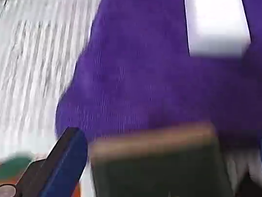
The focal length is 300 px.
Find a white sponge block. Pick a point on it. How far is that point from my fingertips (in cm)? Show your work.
Where the fingertips would meet: at (173, 132), depth: about 13.1 cm
White sponge block: at (216, 20), depth: about 25.9 cm
Forward = object depth - fingertip depth = 25.9 - 13.1 = 12.8 cm
Right of the fingertips: about 3.7 cm
Down from the fingertips: about -6.4 cm
Total distance = sqrt(forward^2 + right^2 + down^2) = sqrt(12.8^2 + 3.7^2 + (-6.4)^2) = 14.8 cm
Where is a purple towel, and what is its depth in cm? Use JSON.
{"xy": [160, 76], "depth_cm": 23.5}
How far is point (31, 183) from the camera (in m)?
0.076
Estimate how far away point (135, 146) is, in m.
0.164
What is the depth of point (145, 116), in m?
0.202
